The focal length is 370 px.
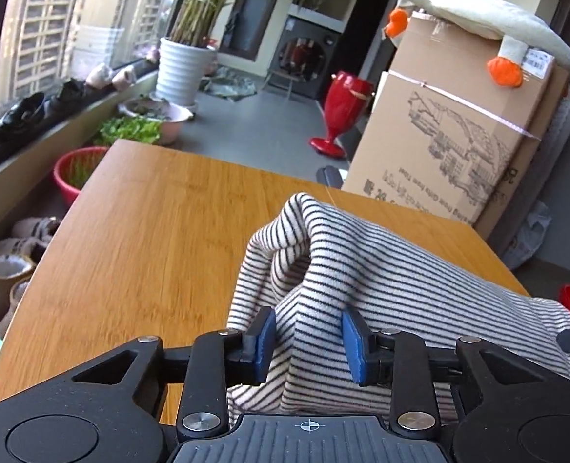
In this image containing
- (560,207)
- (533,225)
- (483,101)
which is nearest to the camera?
(483,101)

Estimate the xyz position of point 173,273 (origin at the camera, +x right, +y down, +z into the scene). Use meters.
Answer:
(-0.077, 0.029, 0.243)

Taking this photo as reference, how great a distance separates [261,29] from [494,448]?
13.213 ft

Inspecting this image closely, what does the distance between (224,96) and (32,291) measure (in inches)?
106.31

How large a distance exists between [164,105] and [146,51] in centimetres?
71.8

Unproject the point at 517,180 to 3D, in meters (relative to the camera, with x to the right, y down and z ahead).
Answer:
(0.565, -0.125, 0.756)

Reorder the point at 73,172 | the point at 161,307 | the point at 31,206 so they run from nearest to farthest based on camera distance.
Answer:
the point at 161,307
the point at 31,206
the point at 73,172

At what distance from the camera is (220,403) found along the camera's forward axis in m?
0.070

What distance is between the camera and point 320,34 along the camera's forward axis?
11.240 ft

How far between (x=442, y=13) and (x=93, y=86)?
1.315m

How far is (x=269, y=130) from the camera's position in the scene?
2292 mm

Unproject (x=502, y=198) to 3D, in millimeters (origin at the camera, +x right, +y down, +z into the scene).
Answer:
(533, -80, 781)

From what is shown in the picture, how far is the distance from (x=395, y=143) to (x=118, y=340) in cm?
95.6

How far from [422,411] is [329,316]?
0.072m

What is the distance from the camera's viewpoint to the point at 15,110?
786 millimetres

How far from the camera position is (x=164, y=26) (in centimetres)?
215.8

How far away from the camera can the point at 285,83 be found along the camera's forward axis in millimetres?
3552

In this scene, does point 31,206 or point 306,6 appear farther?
point 306,6

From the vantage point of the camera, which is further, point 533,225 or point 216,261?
point 533,225

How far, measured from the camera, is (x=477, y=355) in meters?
0.081

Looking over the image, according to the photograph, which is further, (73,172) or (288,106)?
(288,106)

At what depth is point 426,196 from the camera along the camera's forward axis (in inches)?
35.43

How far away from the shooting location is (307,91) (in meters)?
3.614
